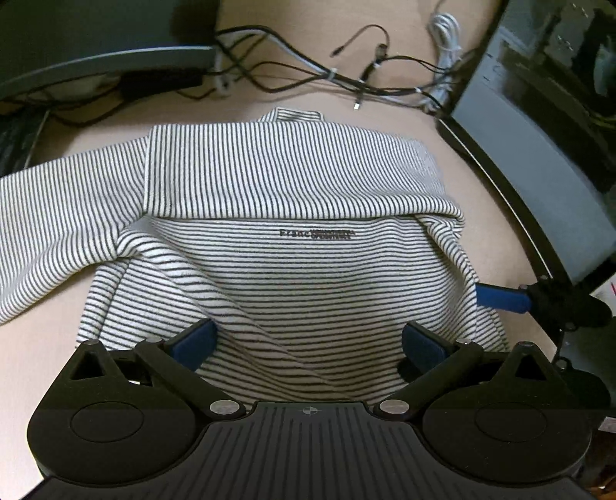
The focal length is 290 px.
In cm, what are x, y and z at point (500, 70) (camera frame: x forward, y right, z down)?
(30.0, 29.6, -28.2)

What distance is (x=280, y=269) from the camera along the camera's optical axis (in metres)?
0.18

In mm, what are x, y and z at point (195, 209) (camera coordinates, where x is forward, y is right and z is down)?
(190, -77, -31)

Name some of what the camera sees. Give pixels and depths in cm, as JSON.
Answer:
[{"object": "dark computer case", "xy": [538, 135], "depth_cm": 24.5}, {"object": "black-and-white striped shirt", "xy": [293, 269], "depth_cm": 18.3}]

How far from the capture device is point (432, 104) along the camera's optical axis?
0.43 meters

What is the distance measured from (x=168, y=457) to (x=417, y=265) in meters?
0.20

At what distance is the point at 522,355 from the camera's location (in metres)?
0.07

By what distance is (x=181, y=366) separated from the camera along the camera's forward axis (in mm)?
78

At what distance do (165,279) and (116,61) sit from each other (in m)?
0.16

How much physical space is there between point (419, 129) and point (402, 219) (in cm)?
25.8

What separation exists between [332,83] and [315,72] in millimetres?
52

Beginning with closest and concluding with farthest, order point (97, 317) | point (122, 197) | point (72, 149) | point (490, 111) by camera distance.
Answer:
point (97, 317) → point (122, 197) → point (72, 149) → point (490, 111)

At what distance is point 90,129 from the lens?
229mm

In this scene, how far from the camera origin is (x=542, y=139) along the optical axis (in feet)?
0.79

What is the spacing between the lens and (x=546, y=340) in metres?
0.21

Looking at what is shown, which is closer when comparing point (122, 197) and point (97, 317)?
point (97, 317)

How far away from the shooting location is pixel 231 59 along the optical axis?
0.851 ft

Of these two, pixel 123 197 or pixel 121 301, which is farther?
pixel 123 197
